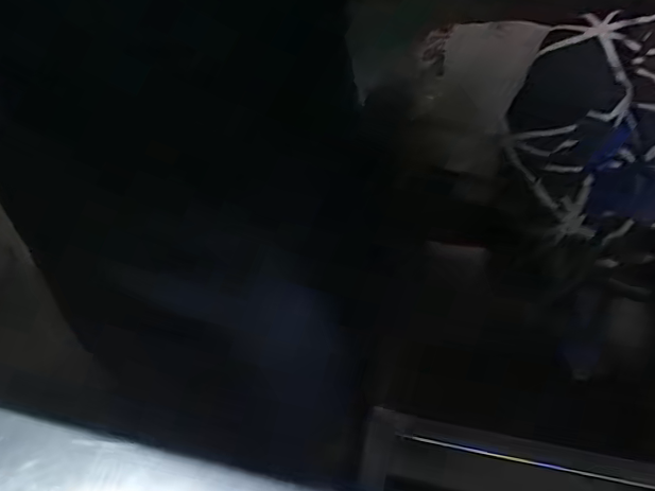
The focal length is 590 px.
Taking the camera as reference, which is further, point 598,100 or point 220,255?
point 220,255

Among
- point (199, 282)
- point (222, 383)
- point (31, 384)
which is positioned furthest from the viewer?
point (31, 384)

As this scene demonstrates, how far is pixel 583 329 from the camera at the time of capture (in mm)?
662

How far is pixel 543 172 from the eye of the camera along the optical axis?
54.5cm

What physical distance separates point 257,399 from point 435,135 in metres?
0.31

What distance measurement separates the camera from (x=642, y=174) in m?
0.54

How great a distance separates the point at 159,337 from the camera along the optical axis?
660 mm

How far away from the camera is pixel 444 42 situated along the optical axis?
67.5 cm

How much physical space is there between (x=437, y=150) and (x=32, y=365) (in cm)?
91.9

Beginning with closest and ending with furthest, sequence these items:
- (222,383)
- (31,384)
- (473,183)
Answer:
1. (473,183)
2. (222,383)
3. (31,384)

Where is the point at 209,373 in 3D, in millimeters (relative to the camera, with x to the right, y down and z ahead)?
(-126, 138, 618)

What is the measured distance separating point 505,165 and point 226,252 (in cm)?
31.2

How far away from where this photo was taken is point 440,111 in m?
0.59

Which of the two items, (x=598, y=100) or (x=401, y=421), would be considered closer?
(x=598, y=100)

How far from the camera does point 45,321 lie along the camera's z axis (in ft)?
3.73

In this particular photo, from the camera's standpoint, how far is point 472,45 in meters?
0.67

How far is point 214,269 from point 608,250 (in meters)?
0.39

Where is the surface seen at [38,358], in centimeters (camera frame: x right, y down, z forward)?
(-57.1, 22.5, 110.7)

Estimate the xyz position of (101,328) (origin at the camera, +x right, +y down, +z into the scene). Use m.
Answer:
(-0.268, 0.098, 0.673)

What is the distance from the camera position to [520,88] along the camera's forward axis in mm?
619

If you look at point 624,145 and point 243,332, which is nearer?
point 624,145

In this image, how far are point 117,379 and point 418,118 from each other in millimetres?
431

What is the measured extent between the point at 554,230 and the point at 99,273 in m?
0.50
